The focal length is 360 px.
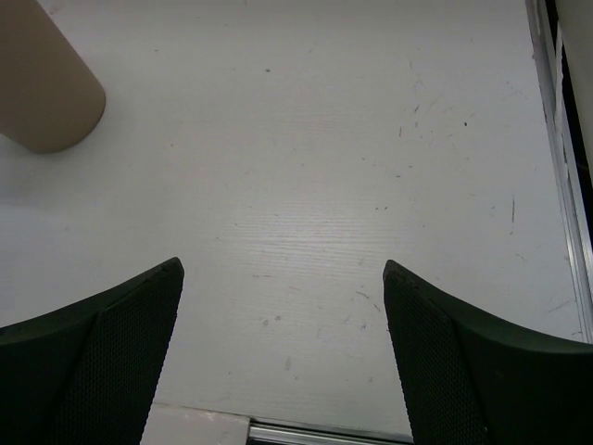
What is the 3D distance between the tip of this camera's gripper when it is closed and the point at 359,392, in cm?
29.7

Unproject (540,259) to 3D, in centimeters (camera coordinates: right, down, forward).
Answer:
(27.9, 3.5, 41.1)

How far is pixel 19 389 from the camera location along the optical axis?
0.208 ft

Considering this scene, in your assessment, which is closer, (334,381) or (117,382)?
(117,382)

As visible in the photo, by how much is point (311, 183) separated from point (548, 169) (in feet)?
0.972

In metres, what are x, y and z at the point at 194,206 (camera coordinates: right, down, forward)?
(-0.140, -0.030, 0.494)

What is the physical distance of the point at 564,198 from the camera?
431mm

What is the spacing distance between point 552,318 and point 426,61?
37.9 centimetres

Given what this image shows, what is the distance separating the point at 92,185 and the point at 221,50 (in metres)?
0.295

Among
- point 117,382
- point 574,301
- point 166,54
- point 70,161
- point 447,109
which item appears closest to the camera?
point 117,382

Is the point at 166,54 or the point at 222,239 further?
the point at 166,54

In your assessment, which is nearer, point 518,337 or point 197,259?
point 518,337

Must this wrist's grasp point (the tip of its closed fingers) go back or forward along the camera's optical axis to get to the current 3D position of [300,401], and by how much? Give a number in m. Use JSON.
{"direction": "forward", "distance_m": 0.243}

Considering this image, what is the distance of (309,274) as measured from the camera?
1.443 feet

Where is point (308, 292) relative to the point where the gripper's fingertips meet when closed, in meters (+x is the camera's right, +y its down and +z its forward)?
(0.020, 0.060, 0.284)

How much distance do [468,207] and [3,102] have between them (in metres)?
0.594

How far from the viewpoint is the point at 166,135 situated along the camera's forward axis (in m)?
0.542

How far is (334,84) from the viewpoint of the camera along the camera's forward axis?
53.4 cm

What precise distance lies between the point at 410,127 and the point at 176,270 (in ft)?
1.415

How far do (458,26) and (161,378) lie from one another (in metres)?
0.638

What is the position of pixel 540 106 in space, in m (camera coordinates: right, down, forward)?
(0.325, -0.162, 0.478)

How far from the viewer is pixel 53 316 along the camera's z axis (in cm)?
8.9

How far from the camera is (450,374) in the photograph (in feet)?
0.282

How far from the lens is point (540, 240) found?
1.371ft

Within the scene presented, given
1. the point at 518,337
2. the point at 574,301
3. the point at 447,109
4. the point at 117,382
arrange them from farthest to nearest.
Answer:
the point at 447,109 > the point at 574,301 > the point at 117,382 > the point at 518,337

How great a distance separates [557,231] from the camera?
419mm

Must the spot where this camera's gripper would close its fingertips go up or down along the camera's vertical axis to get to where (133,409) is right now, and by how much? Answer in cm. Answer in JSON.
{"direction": "down", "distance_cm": 3.7}
